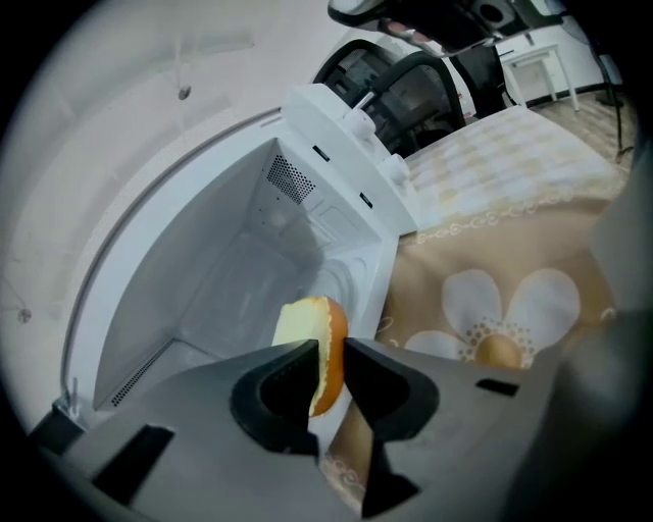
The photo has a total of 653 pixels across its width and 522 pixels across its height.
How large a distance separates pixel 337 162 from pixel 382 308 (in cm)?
18.1

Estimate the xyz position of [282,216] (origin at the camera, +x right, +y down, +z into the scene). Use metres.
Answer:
(-0.073, -0.067, 0.231)

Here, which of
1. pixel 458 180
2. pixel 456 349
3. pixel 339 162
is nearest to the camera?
pixel 456 349

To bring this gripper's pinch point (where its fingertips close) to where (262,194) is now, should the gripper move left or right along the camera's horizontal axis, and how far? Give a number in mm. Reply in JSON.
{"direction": "left", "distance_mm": 104}

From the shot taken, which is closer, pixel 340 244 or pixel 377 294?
pixel 377 294

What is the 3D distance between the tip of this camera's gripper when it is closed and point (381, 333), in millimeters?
93

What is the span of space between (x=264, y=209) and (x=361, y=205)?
152 mm

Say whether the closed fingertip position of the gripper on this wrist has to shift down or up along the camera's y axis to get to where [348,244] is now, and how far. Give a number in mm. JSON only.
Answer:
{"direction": "up", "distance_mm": 76}

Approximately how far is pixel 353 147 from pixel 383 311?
20.4cm

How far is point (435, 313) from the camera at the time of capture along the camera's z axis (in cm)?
13.9

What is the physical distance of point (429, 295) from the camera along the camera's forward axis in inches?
6.14

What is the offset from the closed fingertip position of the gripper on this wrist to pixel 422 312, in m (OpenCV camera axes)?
(0.097, 0.006, 0.040)

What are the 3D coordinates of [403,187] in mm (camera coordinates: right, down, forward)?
(108, -105, 197)

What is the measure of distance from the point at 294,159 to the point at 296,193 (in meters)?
0.045

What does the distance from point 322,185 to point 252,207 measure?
0.143 meters

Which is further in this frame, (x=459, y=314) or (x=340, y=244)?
(x=340, y=244)

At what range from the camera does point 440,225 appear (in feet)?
0.645

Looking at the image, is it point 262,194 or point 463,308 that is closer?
point 463,308

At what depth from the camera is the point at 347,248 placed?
0.236 m

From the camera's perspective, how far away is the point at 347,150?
0.151m

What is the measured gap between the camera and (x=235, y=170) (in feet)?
0.361

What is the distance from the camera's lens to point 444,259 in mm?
165

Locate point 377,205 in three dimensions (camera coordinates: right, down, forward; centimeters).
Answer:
(6.5, -7.2, 19.4)

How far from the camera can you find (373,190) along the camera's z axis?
17.9 cm

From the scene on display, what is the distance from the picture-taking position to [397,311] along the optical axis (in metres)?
0.175

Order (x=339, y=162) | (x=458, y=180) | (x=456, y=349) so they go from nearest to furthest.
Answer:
(x=456, y=349) → (x=339, y=162) → (x=458, y=180)

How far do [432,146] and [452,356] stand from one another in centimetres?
55.8
